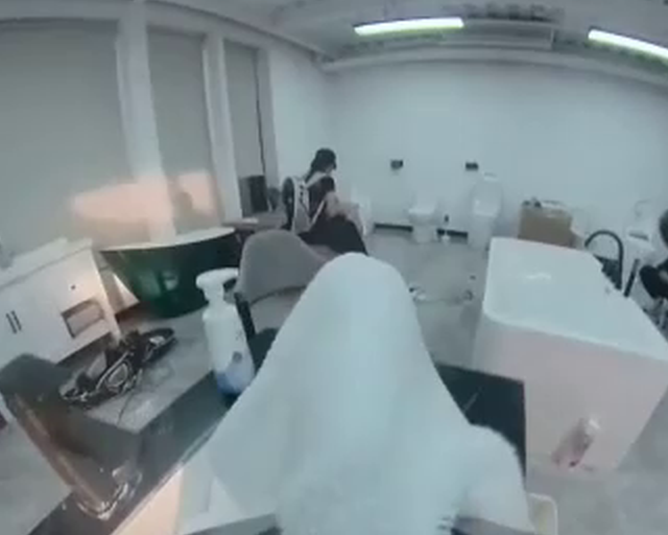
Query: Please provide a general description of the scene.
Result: The scene shows a bright room with white walls, containing bathroom fixtures such as toilets and bathtubs. A person dressed in dark clothing is seated toward the back, and a white cloth is prominent in the foreground. A white pump bottle stands on a dark surface nearby.
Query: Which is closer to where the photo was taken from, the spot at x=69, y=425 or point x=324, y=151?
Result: spot at x=69, y=425
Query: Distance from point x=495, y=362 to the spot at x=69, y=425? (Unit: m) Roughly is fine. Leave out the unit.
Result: 1.2
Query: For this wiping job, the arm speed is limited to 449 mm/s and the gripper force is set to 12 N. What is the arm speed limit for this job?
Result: The arm speed limit for this job is 449 mm/s.
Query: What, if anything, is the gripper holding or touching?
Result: The gripper appears to be holding a white cloth.
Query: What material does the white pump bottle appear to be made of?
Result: The white pump bottle appears to be made of plastic.
